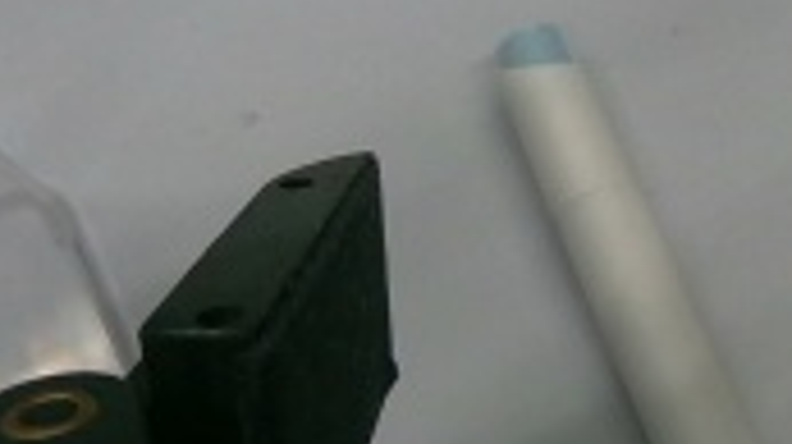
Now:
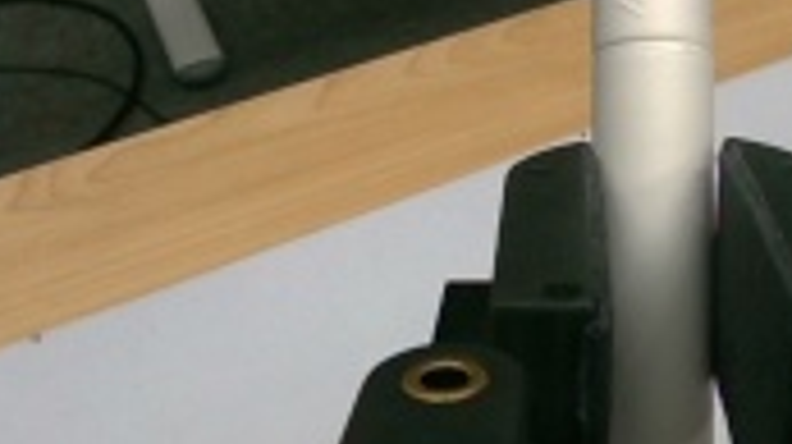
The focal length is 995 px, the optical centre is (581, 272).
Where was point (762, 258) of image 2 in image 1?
on the gripper
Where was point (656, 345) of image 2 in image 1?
moved
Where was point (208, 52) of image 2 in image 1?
out of view
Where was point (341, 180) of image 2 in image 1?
out of view
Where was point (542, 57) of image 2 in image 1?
out of view
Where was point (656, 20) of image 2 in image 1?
moved
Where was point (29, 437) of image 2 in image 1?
out of view
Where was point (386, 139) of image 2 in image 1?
out of view
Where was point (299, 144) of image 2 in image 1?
out of view
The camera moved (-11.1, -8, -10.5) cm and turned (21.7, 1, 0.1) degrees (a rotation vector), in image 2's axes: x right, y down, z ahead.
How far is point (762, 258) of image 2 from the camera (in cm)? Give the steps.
Same point in image 1: it moves with the camera, so can't triangulate
Depth by eye ≈ 7.7 cm
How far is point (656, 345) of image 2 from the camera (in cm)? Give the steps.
Same point in image 1: it moved, so can't triangulate
Depth by eye ≈ 9.1 cm
